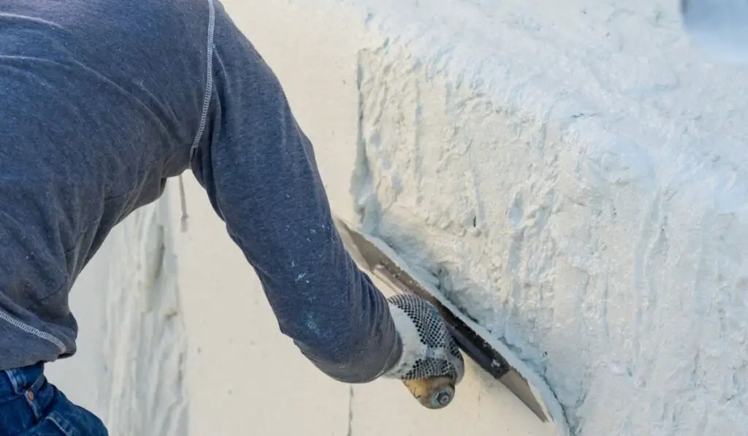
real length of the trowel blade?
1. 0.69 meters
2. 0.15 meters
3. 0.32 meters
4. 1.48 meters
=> 3. 0.32 meters
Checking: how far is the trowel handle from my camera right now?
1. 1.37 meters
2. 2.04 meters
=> 1. 1.37 meters
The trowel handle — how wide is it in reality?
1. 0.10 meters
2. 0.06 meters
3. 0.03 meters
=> 3. 0.03 meters
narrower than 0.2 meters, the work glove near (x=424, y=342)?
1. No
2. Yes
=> 2. Yes
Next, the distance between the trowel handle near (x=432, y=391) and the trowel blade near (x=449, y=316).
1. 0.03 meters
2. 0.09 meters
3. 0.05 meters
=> 2. 0.09 meters
